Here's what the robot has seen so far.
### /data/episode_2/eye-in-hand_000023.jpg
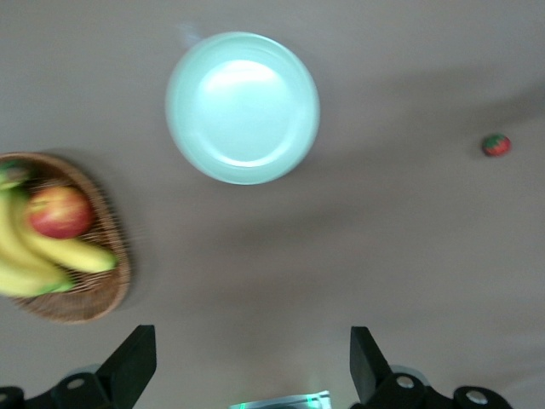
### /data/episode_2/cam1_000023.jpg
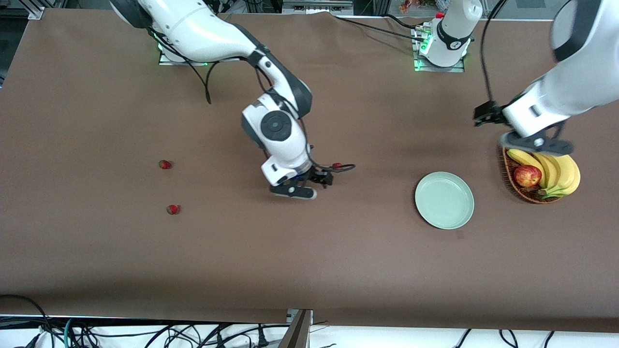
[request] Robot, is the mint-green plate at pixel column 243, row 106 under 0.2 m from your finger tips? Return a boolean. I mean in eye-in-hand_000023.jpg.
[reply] False
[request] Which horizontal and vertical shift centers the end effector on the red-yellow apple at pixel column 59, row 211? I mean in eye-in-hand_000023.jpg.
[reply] Left by 0.286 m, up by 0.032 m
